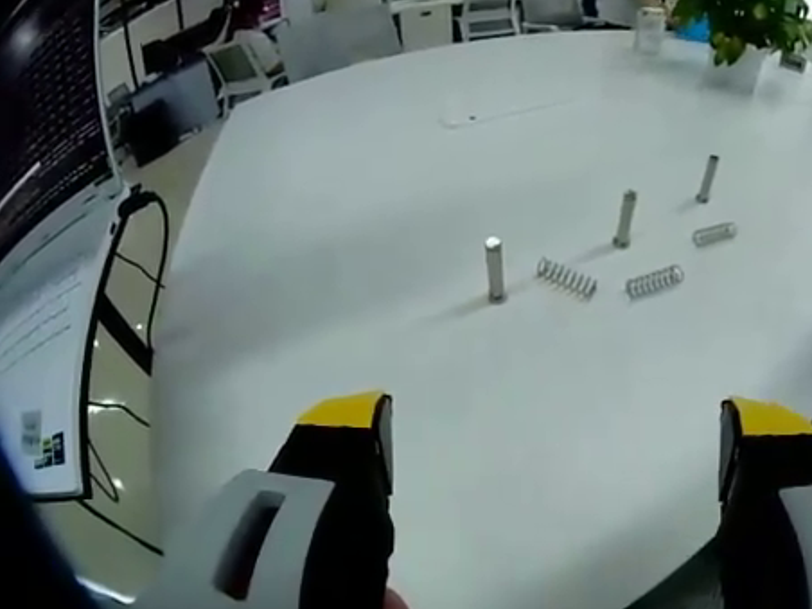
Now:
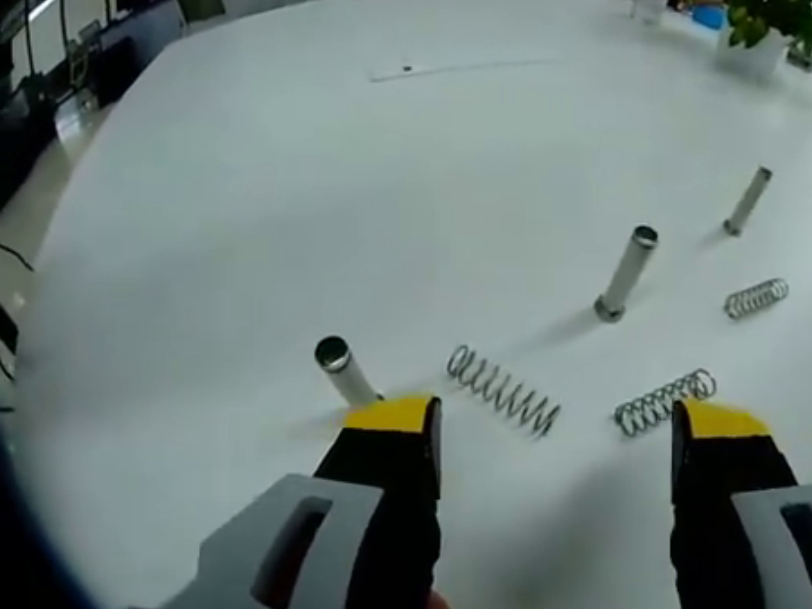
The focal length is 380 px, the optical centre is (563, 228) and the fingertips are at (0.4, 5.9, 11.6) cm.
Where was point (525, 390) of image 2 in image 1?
[577, 278]
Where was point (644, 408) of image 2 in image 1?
[641, 281]
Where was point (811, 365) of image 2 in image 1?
[755, 271]
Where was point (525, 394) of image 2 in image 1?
[577, 280]
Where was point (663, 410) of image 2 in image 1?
[652, 285]
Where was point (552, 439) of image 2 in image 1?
[590, 304]
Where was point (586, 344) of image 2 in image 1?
[609, 258]
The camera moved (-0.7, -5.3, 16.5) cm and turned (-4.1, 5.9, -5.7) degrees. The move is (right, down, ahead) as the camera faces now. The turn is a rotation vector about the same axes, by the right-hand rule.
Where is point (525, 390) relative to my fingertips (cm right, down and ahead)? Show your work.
Match in image 1: (577, 278)
Lens distortion: too large to triangulate
Depth ≈ 15.8 cm
Right of the camera ≈ -1.7 cm
Down from the camera ≈ 7.2 cm
Offset = (right, down, depth) - fingertips = (-1.7, 7.2, 15.8) - (0.4, 5.9, 11.6) = (-2.1, 1.3, 4.2) cm
Between the fingers? no
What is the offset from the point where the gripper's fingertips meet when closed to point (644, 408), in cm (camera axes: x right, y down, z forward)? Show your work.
Match in image 1: (641, 281)
Lens distortion: too large to triangulate
Depth ≈ 15.7 cm
Right of the camera ≈ 3.7 cm
Down from the camera ≈ 8.2 cm
Offset = (right, down, depth) - fingertips = (3.7, 8.2, 15.7) - (0.4, 5.9, 11.6) = (3.3, 2.3, 4.1) cm
Between the fingers? no
